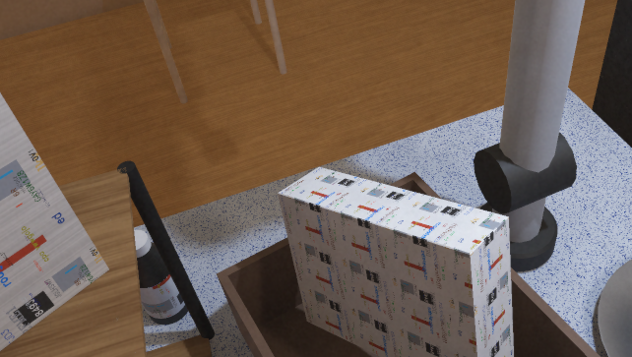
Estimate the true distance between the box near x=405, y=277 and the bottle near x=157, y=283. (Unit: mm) 331 millimetres.
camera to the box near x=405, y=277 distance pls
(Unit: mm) 538 millimetres.
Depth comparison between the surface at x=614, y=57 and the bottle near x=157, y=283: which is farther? The surface at x=614, y=57.
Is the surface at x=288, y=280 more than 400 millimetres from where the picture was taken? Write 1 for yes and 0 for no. 1
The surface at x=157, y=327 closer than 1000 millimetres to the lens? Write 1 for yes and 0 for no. 1
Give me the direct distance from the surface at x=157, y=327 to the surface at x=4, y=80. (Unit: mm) 2158 millimetres.
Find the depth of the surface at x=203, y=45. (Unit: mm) 2589 millimetres.
